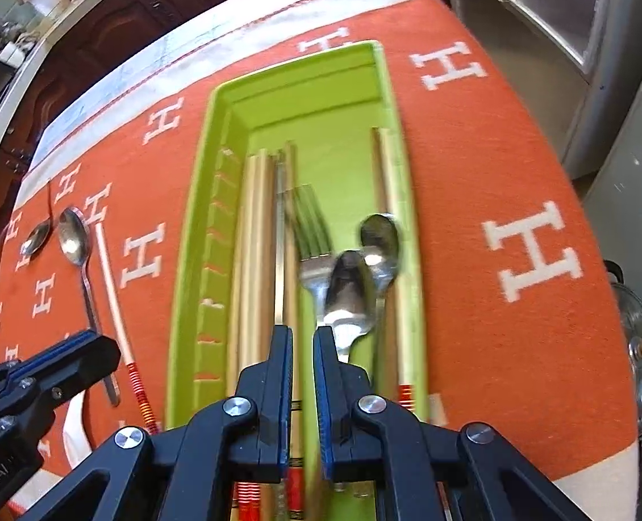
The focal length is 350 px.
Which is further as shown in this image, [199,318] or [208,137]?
[208,137]

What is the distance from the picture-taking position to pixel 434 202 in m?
0.188

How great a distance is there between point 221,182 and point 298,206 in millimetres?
51

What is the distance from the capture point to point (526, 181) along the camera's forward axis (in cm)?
17.3

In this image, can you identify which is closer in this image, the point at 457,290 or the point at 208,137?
the point at 457,290

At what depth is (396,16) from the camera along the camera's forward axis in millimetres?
254

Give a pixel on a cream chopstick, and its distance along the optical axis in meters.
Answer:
(114, 301), 0.246 meters

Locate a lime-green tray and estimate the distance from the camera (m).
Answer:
(301,82), 0.214 m

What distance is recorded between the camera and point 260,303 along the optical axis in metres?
0.194

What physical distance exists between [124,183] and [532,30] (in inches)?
29.45

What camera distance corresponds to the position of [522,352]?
0.147 m

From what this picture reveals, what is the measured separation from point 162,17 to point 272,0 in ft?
2.011

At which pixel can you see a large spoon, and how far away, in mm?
[75,241], 275 mm

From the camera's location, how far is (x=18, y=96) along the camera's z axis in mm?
510

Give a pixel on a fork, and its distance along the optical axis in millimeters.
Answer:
[313,232], 200 millimeters

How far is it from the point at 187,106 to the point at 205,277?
21.0 centimetres

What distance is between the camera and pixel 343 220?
20.1 centimetres

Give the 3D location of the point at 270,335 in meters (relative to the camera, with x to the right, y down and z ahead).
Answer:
(-0.028, 0.042, 0.192)

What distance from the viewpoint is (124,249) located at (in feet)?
0.864

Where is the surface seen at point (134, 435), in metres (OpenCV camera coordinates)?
(-0.042, 0.041, 0.065)
